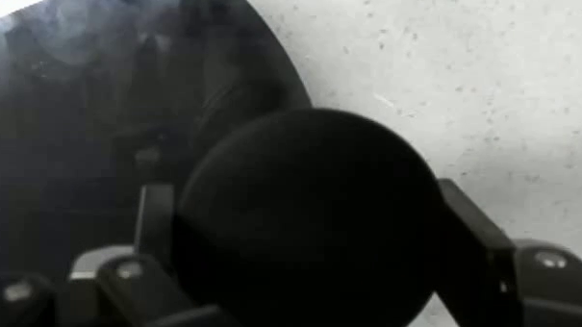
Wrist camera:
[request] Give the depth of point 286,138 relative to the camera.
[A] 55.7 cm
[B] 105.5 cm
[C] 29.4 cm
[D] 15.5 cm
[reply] [D] 15.5 cm
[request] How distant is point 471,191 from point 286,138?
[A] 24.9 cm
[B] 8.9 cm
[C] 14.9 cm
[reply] [A] 24.9 cm
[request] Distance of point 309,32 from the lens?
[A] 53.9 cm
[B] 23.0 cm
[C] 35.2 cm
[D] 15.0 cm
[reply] [C] 35.2 cm
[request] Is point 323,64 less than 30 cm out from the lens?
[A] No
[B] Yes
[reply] [A] No
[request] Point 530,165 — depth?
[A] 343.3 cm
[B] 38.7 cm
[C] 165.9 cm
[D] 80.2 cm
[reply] [B] 38.7 cm
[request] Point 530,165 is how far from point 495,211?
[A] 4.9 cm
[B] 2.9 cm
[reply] [B] 2.9 cm
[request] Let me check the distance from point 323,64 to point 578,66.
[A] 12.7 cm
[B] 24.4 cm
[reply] [A] 12.7 cm
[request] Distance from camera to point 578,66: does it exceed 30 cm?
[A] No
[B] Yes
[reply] [B] Yes
